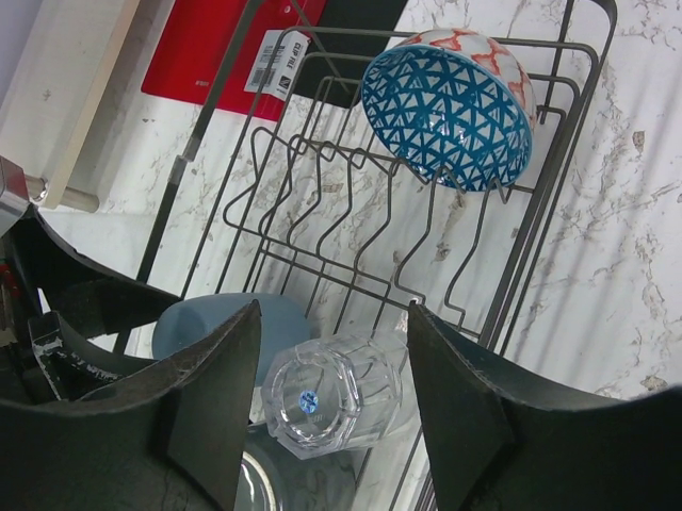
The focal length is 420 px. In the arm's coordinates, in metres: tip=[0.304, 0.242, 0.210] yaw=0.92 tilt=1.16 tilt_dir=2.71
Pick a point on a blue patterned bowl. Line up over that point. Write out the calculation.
Blue patterned bowl: pixel (449, 100)
Where the gripper would land: (449, 337)
Gap right in the picture ≈ 0.022 m
Gap up in the picture ≈ 0.166 m
Picture right, in the arm's axes = (cos(yaw), sin(yaw)) = (cos(0.92), sin(0.92)) = (0.606, 0.796)
Picture up, in the arm's axes = (-sin(yaw), cos(yaw)) = (-0.796, 0.606)
Move = gap right · picture right + gap up · picture up = 0.022 · (0.606, 0.796) + 0.166 · (-0.796, 0.606) = (-0.119, 0.118) m
New position = tip + move = (0.304, 0.242) + (-0.119, 0.118) = (0.185, 0.360) m
Length of the move = √((-0.119)² + 0.118²) = 0.168 m
Lined up before the move (within 0.02 m)? 0.168 ≥ 0.02, so no
